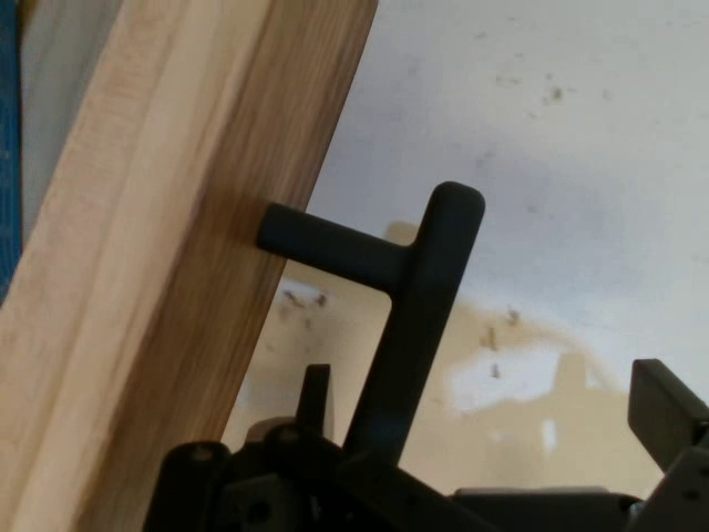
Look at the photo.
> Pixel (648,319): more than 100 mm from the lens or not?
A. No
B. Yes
B
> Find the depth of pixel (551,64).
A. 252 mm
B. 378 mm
A
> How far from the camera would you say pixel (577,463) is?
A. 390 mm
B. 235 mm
B
